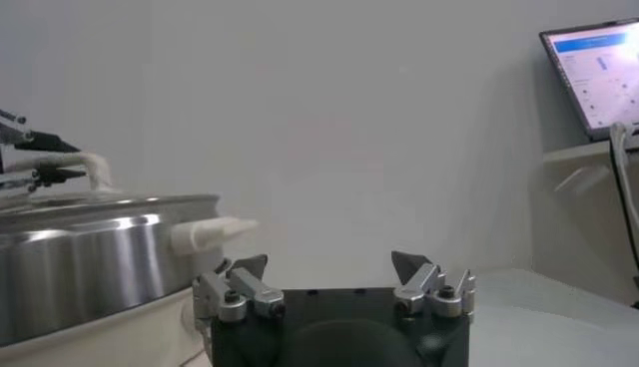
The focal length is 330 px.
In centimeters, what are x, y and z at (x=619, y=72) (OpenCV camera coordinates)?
(54.2, -21.3, 59.3)

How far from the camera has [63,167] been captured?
12.27 inches

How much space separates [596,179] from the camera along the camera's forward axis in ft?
1.816

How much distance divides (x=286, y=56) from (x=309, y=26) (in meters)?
0.075

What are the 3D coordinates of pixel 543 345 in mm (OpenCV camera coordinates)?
(222, 156, 325)

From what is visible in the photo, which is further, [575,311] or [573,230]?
[573,230]

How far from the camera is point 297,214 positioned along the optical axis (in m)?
0.655

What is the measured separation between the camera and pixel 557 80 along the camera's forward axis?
66.2 cm

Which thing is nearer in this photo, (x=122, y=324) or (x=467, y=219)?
(x=122, y=324)

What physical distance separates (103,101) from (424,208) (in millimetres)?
696

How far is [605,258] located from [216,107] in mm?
838

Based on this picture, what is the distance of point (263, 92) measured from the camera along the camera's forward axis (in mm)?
674

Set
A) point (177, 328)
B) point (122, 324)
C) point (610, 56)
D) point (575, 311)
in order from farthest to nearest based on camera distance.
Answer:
point (610, 56)
point (575, 311)
point (177, 328)
point (122, 324)

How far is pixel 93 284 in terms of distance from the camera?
0.207 meters

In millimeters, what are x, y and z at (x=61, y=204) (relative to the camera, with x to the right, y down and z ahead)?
(-165, 10, 206)

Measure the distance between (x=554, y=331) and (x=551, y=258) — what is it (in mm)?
358

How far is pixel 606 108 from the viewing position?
569mm

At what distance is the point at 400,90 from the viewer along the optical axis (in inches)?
25.72

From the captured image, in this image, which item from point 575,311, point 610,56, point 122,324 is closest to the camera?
point 122,324

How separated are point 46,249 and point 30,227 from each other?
1.5cm

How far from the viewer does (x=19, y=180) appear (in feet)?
0.917

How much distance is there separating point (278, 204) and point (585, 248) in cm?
61.6
